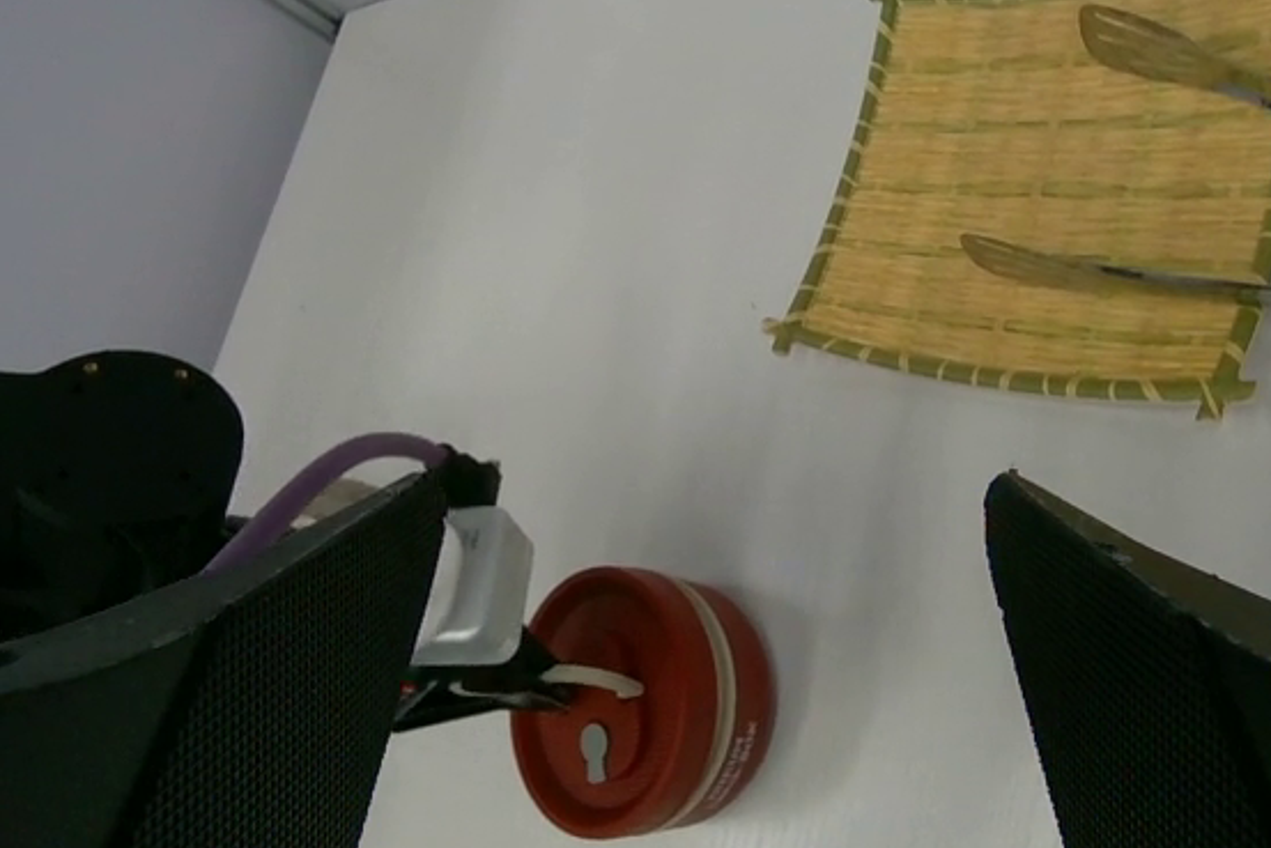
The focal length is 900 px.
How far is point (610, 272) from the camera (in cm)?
58.0
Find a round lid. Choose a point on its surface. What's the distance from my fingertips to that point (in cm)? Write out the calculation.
Where the fingertips would meet: at (708, 489), depth ~ 14.9 cm
Round lid: at (610, 766), depth ~ 38.6 cm
Ahead = object depth - fingertip depth = 38.6 - 14.9 = 23.7 cm
Right of the fingertips ~ -4.8 cm
Down from the fingertips ~ 15.2 cm
Straight-line distance = sqrt(ahead**2 + right**2 + down**2) = sqrt(23.7**2 + (-4.8)**2 + 15.2**2) = 28.6 cm
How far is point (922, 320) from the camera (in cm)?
42.8
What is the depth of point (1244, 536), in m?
0.330
